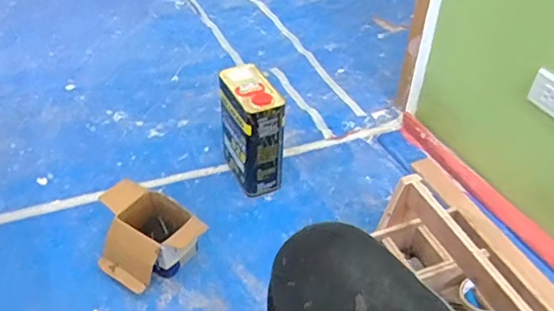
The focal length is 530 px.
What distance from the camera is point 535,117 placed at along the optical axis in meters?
1.07

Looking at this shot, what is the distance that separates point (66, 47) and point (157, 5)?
35.9cm

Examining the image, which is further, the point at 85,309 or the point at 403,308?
the point at 85,309

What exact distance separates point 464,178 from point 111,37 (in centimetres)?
112.3

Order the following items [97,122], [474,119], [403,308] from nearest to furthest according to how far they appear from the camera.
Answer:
[403,308] → [474,119] → [97,122]

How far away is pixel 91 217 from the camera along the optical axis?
1097 millimetres

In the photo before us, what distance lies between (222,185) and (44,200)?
38.6cm

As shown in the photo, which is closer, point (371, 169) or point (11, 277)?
point (11, 277)

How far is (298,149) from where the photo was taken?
1300mm

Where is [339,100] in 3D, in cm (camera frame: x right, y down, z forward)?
(17.4, -15.2, 146.6)

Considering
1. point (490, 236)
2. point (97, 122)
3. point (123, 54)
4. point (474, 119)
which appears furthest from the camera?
point (123, 54)

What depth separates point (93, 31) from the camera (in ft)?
5.51

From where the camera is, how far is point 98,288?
97.1 centimetres

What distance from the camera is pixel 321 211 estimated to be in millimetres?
1110

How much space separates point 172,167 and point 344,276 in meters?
0.82

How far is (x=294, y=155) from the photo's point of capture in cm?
127.6

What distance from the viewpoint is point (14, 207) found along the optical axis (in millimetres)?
1122

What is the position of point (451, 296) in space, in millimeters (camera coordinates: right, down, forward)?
(306, 247, 924)

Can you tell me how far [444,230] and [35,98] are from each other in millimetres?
1086

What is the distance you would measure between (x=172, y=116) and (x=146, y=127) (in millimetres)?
79

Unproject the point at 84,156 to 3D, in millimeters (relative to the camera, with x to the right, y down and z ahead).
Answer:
(-455, 3, 1244)

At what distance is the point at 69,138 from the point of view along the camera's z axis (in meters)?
1.29

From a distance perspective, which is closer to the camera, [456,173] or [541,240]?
[541,240]
